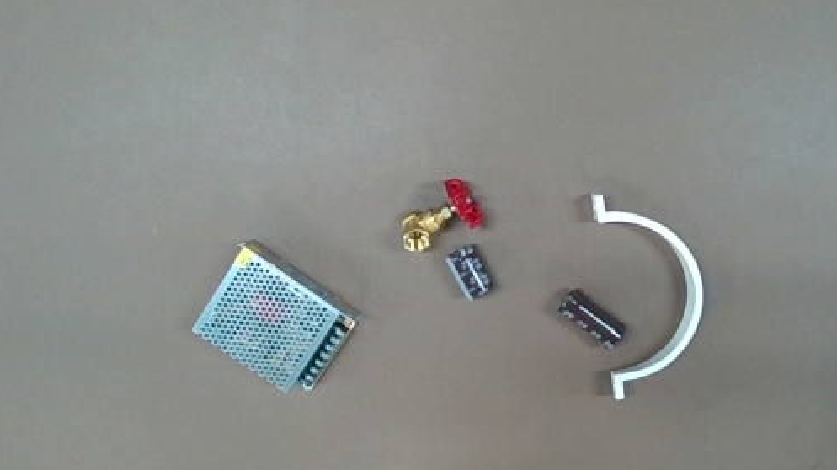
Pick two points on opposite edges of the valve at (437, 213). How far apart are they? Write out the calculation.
True span ≈ 7.1 cm
Edge pixels: (403, 228), (473, 198)
Span in pixels = √((473 - 403)² + (228 - 198)²) = 76 px
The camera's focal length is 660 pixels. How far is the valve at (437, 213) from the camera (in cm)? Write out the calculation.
Depth = focal length × true span / span in pixels = 660 × 7.1 / 76 = 61.7 cm
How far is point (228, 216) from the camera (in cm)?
64.1
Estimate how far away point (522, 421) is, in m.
0.663
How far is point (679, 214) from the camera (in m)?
0.625
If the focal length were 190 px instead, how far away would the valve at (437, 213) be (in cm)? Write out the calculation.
Depth = focal length × true span / span in pixels = 190 × 7.1 / 76 = 17.8 cm
